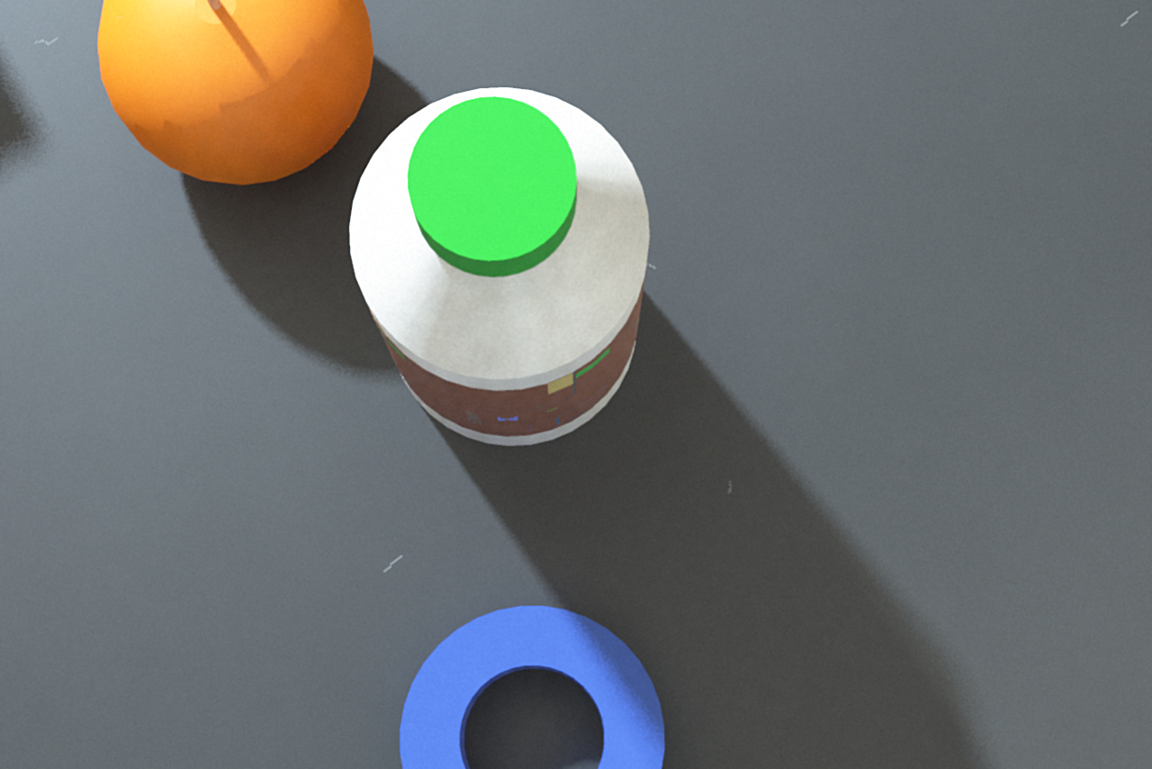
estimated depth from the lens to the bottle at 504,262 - 0.362 metres
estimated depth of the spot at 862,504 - 0.479 metres
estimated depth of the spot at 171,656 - 0.473 metres
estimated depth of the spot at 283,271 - 0.489 metres
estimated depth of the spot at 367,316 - 0.487 metres
